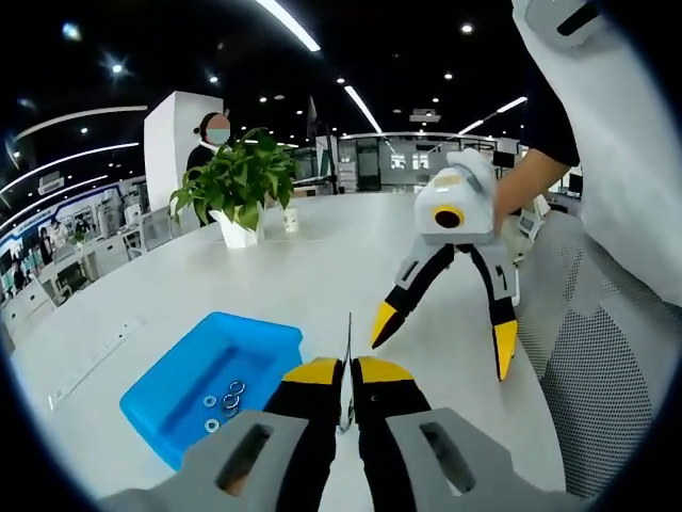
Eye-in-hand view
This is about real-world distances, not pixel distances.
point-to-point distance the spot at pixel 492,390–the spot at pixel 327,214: 92.0 centimetres
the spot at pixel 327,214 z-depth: 98.8 centimetres
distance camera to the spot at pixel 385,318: 22.2 centimetres
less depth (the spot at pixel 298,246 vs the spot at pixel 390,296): the spot at pixel 390,296
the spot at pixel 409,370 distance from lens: 20.1 centimetres
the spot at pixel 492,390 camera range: 15.2 centimetres
